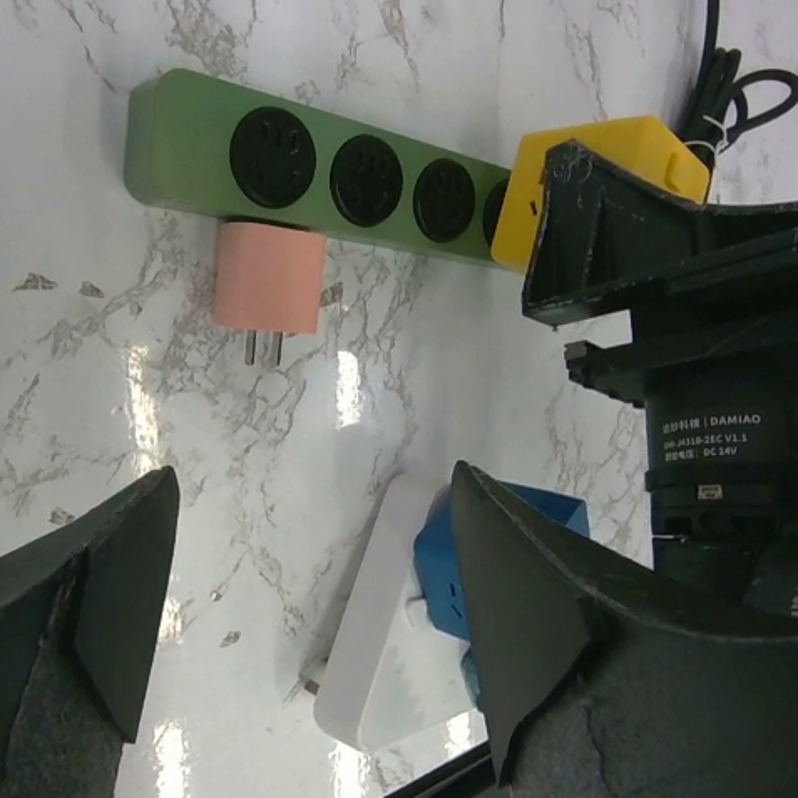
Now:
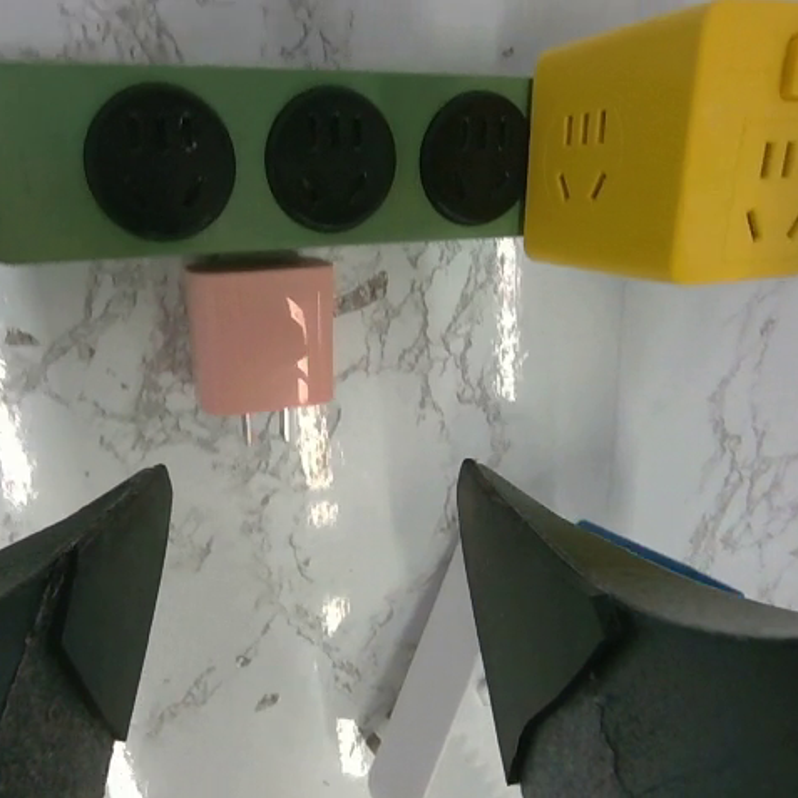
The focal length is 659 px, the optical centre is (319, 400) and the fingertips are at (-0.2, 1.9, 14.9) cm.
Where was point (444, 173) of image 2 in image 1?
[426, 203]
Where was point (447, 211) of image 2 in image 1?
[425, 228]
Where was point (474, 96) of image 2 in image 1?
[447, 161]
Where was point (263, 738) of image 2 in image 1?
[225, 676]
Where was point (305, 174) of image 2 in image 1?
[352, 185]
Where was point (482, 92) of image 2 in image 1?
[451, 161]
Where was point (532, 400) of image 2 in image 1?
[433, 395]
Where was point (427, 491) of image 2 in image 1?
[361, 458]
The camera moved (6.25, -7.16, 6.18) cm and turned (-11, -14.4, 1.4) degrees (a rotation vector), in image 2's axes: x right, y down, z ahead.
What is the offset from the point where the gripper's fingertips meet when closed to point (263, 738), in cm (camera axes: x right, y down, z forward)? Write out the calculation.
Match in image 1: (225, 676)
Lens distortion: small
Without the rotation = (225, 676) rotated by (11, 14.4, -1.4) degrees = (398, 536)
Shift in y = 536 - 738 = -202 px
Pixels from centre = 536 - 400 = 136 px
Depth = (focal length × move down - pixels from centre × move ahead) / shift = (659 × (-7.16) - 136 × 6.18) / (-202) = (-4718.44 - 840.48) / (-202) = -5558.92 / (-202) = 27.5 cm
Right of the camera ≈ -2.3 cm
Down from the camera ≈ 14.3 cm
Offset = (right, down, depth) - fingertips = (-2.3, 14.3, 27.5) - (-0.2, 1.9, 14.9) = (-2.1, 12.4, 12.6) cm
Would the fingertips close on that exact spot? no
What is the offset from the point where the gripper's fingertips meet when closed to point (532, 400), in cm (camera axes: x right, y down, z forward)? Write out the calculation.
Match in image 1: (433, 395)
Lens distortion: small
Without the rotation = (433, 395) rotated by (11, 14.4, -1.4) degrees = (619, 255)
Shift in y = 255 - 400 = -145 px
Pixels from centre = 255 - 400 = -145 px
Depth = (focal length × move down - pixels from centre × move ahead) / shift = (659 × (-7.16) - (-145) × 6.18) / (-145) = (-4718.44 - (-896.1)) / (-145) = -3822.34 / (-145) = 26.4 cm
Right of the camera = (x - centre x) × depth / focal length = (532 - 319) × 26.4 / 659 = 8.5 cm
Down from the camera = (y - centre y) × depth / focal length = (400 - 400) × 26.4 / 659 = 0.0 cm
Offset = (right, down, depth) - fingertips = (8.5, 0.0, 26.4) - (-0.2, 1.9, 14.9) = (8.7, -1.9, 11.5) cm
Would the fingertips close on that exact spot? no
